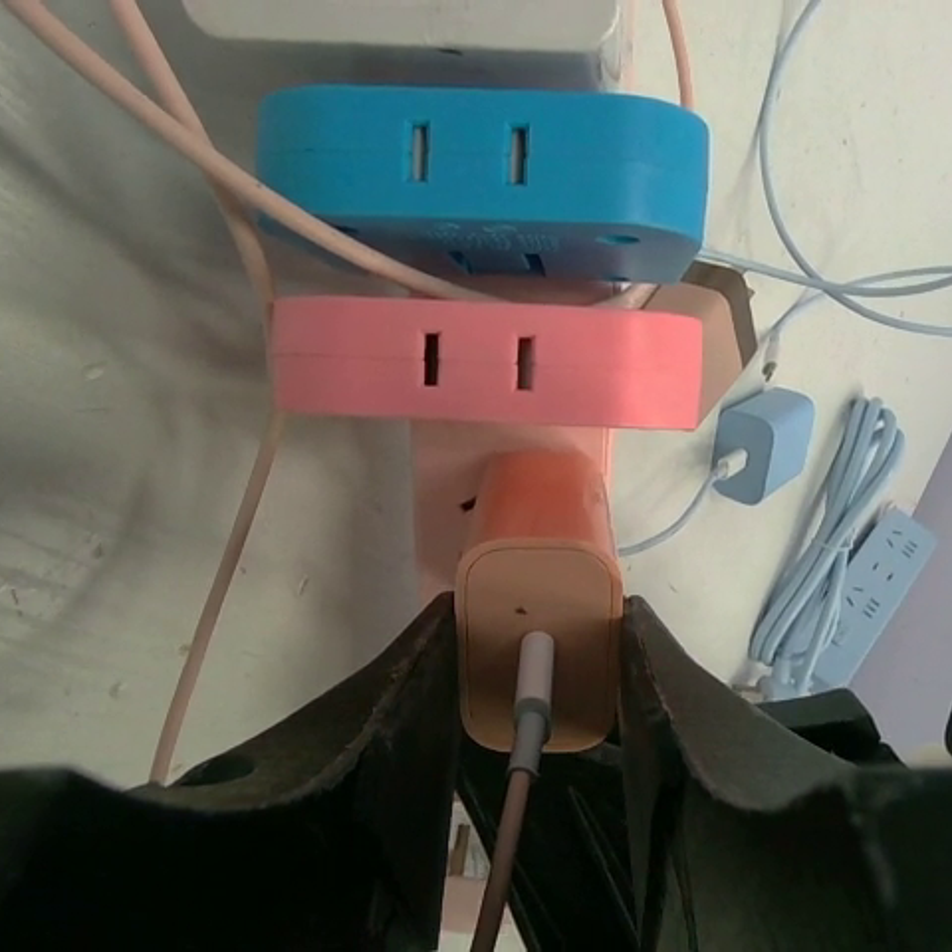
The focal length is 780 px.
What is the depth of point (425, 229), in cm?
10.4
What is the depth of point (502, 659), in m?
0.126
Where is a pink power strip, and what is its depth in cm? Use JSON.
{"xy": [409, 357], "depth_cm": 10.7}
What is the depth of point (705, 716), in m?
0.088
